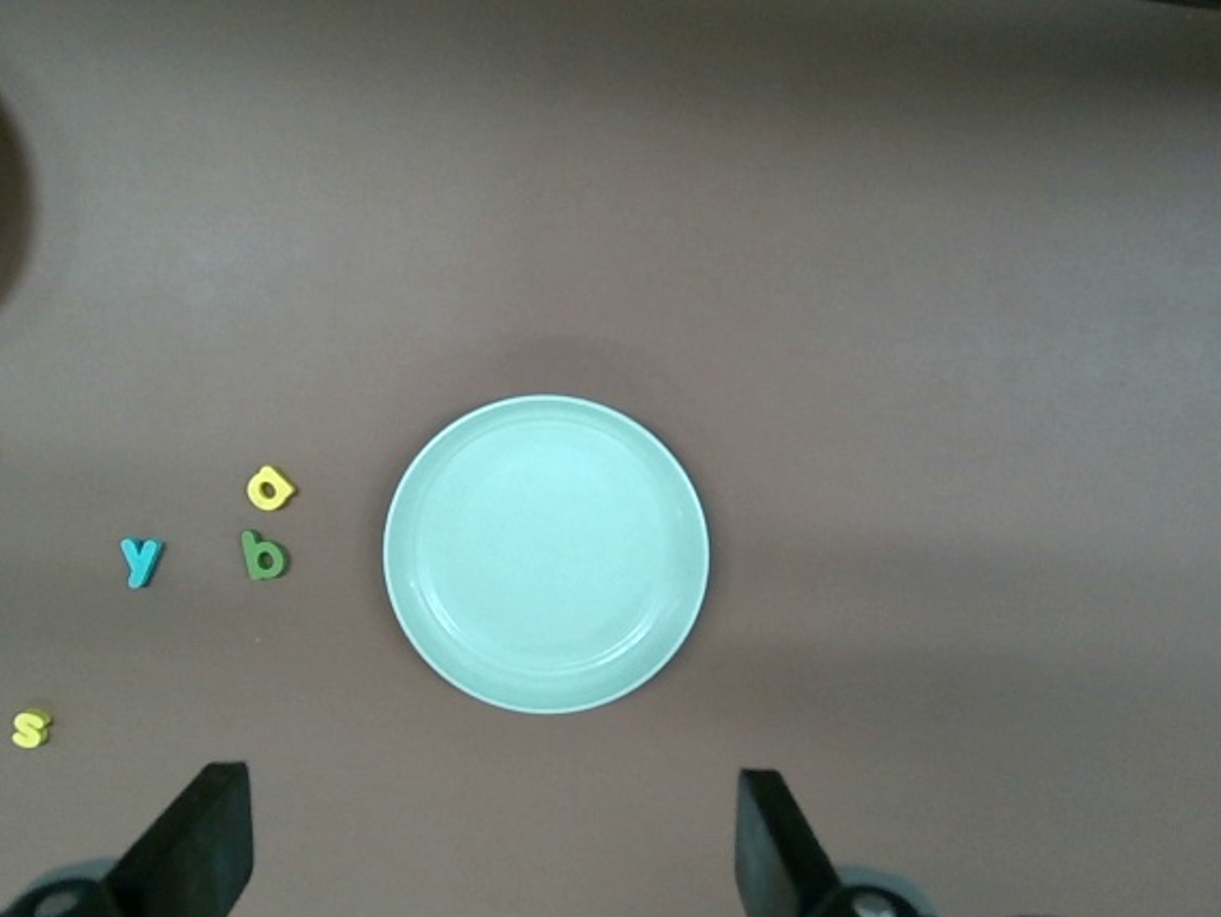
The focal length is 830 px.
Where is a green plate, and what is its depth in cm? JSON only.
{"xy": [549, 555], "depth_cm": 52.7}
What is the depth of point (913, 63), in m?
0.487
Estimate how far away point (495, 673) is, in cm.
53.2
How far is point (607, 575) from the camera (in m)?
0.527
